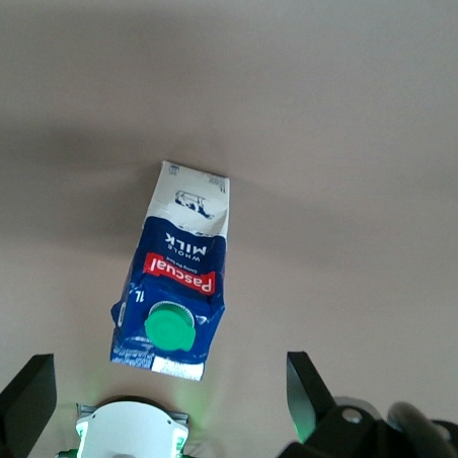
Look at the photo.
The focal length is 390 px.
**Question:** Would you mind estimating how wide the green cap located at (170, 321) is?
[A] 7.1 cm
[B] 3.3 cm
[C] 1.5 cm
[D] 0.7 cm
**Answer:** [B]

